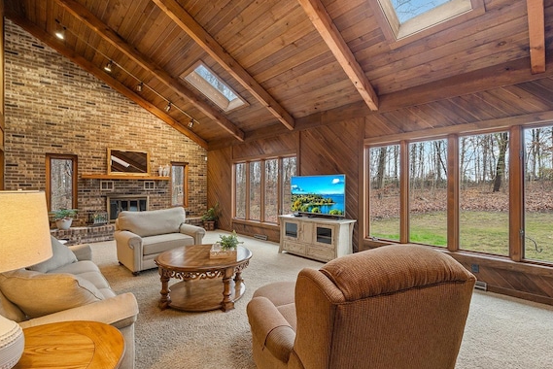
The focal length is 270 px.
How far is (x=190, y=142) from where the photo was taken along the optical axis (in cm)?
806

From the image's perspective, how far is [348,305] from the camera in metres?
0.88

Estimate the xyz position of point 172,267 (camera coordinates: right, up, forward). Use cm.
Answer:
(-104, -83, 267)

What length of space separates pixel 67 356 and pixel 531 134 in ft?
15.1

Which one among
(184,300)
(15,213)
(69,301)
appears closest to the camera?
(15,213)

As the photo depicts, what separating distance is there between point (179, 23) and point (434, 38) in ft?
11.2

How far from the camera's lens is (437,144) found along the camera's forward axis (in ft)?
13.2

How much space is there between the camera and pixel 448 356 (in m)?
1.18

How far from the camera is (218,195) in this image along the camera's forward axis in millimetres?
7974

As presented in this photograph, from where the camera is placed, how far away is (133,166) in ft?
23.2

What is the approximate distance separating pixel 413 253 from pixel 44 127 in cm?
767

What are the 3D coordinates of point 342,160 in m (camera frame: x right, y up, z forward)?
(1.16, 0.42, 4.96)

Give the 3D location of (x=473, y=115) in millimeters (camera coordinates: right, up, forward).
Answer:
(2485, 874, 3612)

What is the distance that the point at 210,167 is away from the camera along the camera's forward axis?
27.1ft

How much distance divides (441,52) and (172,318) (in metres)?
4.25

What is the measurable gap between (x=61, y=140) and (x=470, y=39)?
7732 millimetres

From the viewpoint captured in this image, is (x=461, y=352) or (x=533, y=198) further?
(x=533, y=198)

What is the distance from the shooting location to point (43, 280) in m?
1.51

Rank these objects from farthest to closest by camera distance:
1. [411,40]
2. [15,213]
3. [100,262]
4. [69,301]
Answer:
1. [100,262]
2. [411,40]
3. [69,301]
4. [15,213]

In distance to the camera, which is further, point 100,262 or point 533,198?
point 100,262

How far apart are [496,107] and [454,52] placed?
0.83 meters

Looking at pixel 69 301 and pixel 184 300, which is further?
pixel 184 300

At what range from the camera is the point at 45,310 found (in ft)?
5.06
